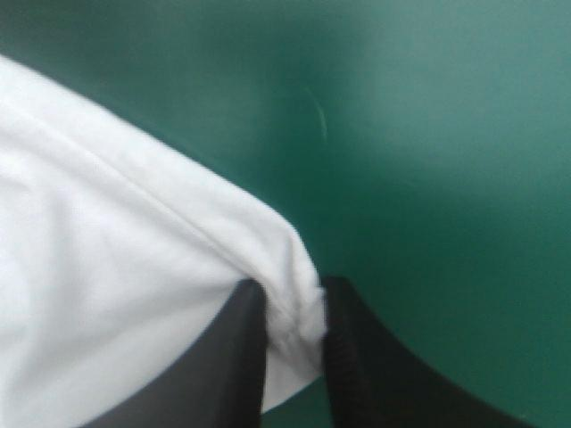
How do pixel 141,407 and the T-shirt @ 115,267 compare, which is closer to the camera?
It's pixel 141,407.
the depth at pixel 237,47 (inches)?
Roughly 3.6 inches from the viewpoint.
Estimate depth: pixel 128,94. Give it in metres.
I'd estimate 0.095 metres.
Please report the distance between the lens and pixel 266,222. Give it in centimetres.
I'd say 10.9 centimetres.
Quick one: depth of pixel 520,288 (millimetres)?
Pixel 520,288 sits about 111 millimetres away.
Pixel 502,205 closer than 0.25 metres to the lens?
Yep
